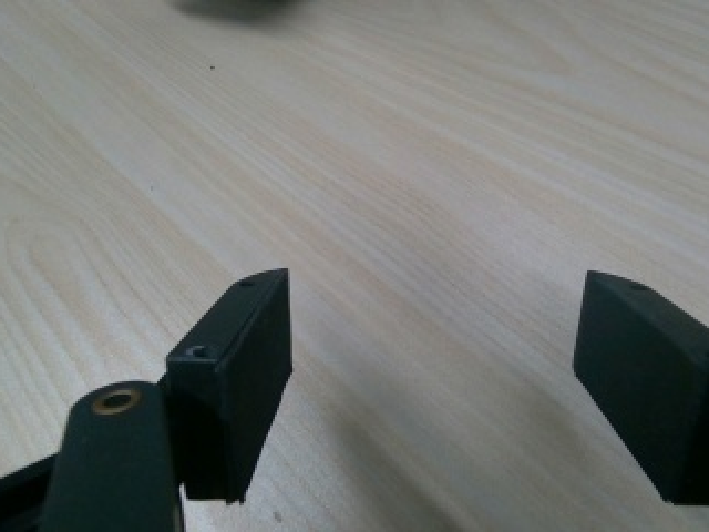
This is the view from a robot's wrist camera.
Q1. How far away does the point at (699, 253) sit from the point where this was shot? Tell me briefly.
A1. Depth: 4.8 inches.

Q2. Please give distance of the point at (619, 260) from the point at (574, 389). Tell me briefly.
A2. Best guess: 1.5 inches.

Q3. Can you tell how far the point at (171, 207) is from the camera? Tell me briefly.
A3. About 6.4 inches.

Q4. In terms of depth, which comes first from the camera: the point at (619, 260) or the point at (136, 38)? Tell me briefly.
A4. The point at (619, 260) is in front.

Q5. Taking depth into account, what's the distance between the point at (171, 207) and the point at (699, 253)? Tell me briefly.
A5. roughly 6.2 inches

